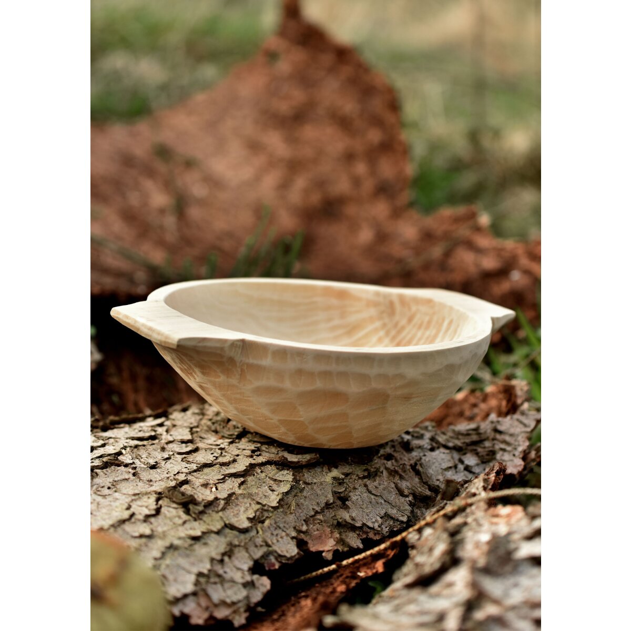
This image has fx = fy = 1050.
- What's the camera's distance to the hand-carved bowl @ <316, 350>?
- 30.0 in
